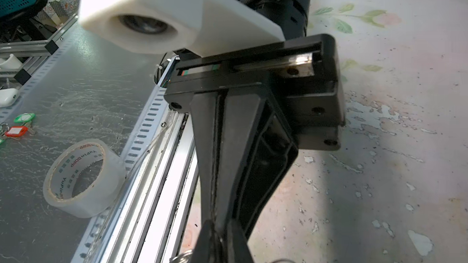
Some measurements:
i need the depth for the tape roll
I'd say 350 mm.
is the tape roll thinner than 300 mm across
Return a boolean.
True
